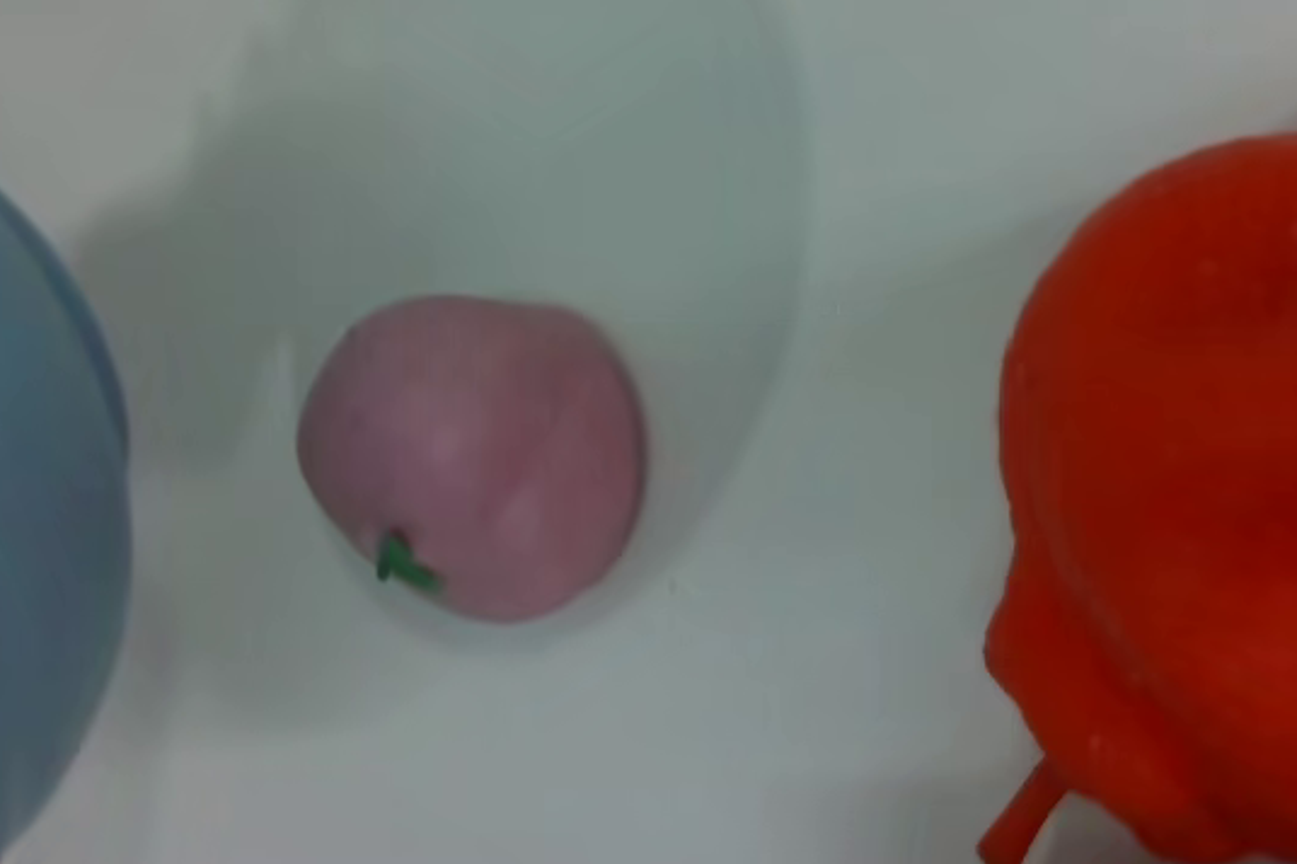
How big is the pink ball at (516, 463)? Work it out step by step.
True size ≈ 6.3 cm
Edge pixels: (298, 437), (641, 478)
Apparent size = √((641 - 298)² + (478 - 437)²) = 345 px
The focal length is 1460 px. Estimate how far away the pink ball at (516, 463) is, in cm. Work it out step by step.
Distance from the camera = focal length · true size / apparent size = 1460 · 6.3 / 345 = 26.7 cm
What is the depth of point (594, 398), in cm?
26.6
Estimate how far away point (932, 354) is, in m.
0.240
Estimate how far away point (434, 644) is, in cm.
30.6
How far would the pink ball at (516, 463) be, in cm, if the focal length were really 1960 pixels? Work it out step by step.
Distance from the camera = focal length · true size / apparent size = 1960 · 6.3 / 345 = 35.8 cm
